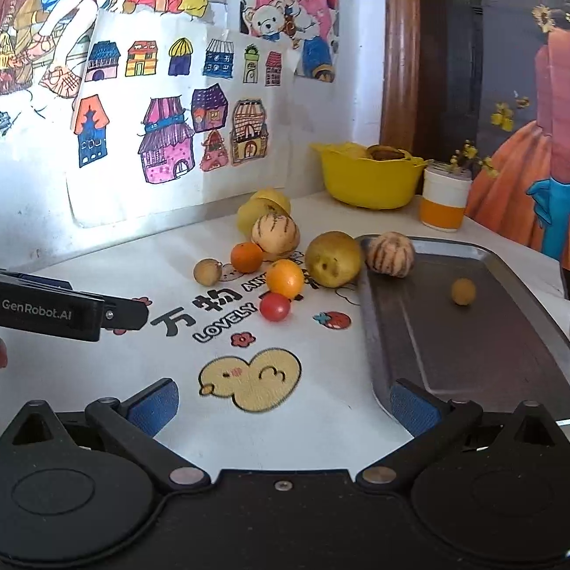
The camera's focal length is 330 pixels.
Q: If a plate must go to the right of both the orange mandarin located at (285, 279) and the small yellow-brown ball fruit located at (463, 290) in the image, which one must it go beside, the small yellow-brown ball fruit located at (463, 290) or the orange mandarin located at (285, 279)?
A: the small yellow-brown ball fruit
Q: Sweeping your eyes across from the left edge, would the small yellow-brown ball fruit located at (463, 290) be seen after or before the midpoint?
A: after
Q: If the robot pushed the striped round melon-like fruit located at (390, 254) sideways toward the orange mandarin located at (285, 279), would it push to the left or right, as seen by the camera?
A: left
